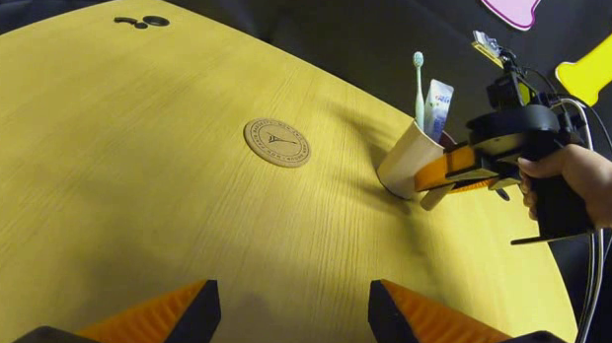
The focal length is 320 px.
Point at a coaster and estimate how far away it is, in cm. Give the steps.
Position in the image: (276, 142)
Endpoints: (247, 124), (306, 160)
Apparent span = sqrt((306 - 247)**2 + (160 - 124)**2) = 69 px
Actual span ~ 9.0 cm
Distance from the camera = focal length * actual span / apparent span = 320 * 9.0 / 69 = 41.7 cm
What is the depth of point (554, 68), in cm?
51.4
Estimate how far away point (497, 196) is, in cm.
62.8
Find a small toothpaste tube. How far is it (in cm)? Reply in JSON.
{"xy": [439, 90], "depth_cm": 40.5}
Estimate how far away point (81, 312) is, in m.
0.146
